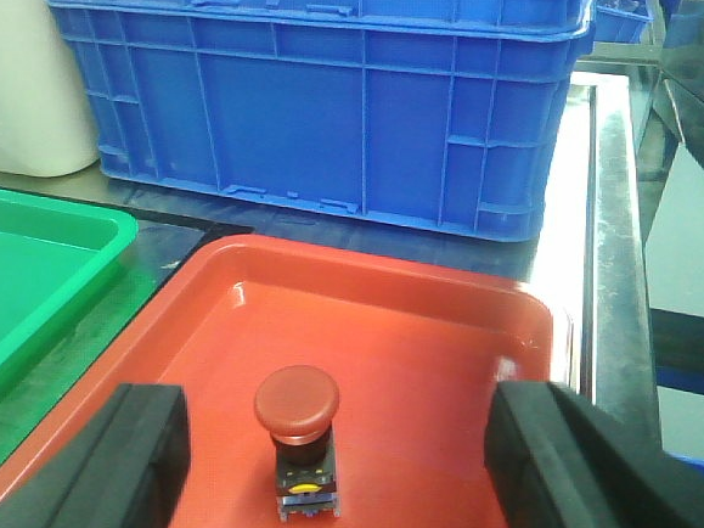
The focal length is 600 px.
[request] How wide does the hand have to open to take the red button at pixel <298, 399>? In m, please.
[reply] Around 0.036 m across.
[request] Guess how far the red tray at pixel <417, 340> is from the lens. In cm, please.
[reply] Somewhere near 39.7 cm.
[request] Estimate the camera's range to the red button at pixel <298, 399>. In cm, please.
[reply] Roughly 26.3 cm.
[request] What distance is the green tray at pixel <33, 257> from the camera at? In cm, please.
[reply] I'd say 48.8 cm.
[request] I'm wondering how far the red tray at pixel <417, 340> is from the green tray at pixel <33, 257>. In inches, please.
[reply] Looks like 12.5 in.
